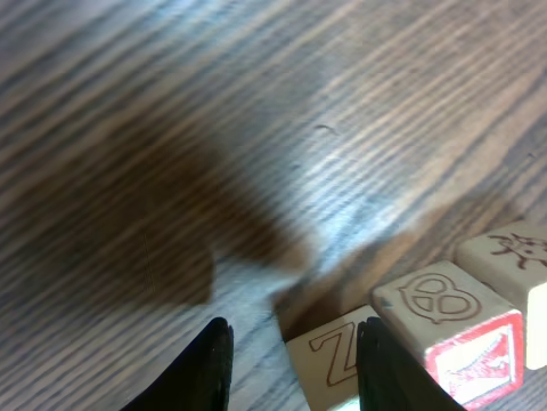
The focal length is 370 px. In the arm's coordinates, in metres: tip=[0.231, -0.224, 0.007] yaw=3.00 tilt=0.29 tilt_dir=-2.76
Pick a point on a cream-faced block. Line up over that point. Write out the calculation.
Cream-faced block: at (320, 349)
Going straight down, the gripper lands at: (272, 300)
Gap right in the image ≈ 0.012 m
Gap up in the image ≈ -0.013 m
Image right, in the arm's axes = (cos(yaw), sin(yaw)) = (cos(3.00), sin(3.00)) = (-0.990, 0.141)
Image up, in the arm's axes = (-sin(yaw), cos(yaw)) = (-0.141, -0.990)
Move = gap right × image right + gap up × image up = 0.012 × (-0.990, 0.141) + (-0.013) × (-0.141, -0.990) = (-0.010, 0.015) m
Target = tip + move = (0.231, -0.224) + (-0.010, 0.015) = (0.221, -0.209) m
Distance to move = √((-0.010)² + 0.015²) = 0.018 m
Lined up before the move (within 0.02 m)? 0.018 < 0.02, so yes
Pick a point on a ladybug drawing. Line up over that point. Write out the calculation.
Ladybug drawing: at (538, 250)
Going straight down, the gripper lands at: (272, 300)
Gap right in the image ≈ 0.078 m
Gap up in the image ≈ 0.016 m
Image right, in the arm's axes = (cos(yaw), sin(yaw)) = (cos(3.00), sin(3.00)) = (-0.990, 0.141)
Image up, in the arm's axes = (-sin(yaw), cos(yaw)) = (-0.141, -0.990)
Move = gap right × image right + gap up × image up = 0.078 × (-0.990, 0.141) + 0.016 × (-0.141, -0.990) = (-0.079, -0.005) m
Target = tip + move = (0.231, -0.224) + (-0.079, -0.005) = (0.152, -0.229) m
Distance to move = √((-0.079)² + (-0.005)²) = 0.079 m
Lined up before the move (within 0.02 m)? 0.079 ≥ 0.02, so no
